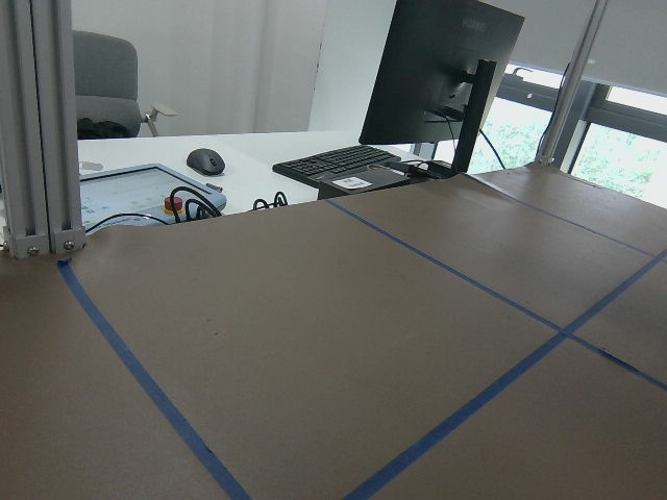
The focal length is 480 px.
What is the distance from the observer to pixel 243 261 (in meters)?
0.548

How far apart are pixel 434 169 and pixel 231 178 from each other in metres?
0.510

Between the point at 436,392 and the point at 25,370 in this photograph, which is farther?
the point at 436,392

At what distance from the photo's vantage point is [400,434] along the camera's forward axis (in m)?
0.360

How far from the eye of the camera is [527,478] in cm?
34.4

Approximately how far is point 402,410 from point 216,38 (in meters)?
2.294

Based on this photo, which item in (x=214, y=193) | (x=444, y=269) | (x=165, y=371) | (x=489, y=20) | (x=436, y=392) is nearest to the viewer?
(x=165, y=371)

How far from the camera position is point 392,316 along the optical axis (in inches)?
19.83

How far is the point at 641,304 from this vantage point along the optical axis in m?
0.633

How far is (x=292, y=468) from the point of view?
318 mm

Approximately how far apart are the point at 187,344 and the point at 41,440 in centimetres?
12.8

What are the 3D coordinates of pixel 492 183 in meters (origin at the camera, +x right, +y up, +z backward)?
(0.336, 0.144, -1.023)

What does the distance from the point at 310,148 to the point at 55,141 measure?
929 millimetres

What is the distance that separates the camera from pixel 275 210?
0.694 m

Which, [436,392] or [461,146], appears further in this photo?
[461,146]

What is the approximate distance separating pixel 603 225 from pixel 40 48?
0.910 metres

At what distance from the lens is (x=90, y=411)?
12.95 inches

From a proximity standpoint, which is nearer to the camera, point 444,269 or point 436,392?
point 436,392

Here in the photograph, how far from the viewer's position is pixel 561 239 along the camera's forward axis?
796mm

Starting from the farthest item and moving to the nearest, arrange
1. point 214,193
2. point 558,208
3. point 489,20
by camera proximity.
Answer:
1. point 489,20
2. point 558,208
3. point 214,193

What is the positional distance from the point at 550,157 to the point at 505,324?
0.870 m

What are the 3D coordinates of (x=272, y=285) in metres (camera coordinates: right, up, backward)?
(-0.065, -0.036, -0.514)

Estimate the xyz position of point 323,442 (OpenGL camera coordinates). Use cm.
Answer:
(-0.7, -13.4, -34.1)
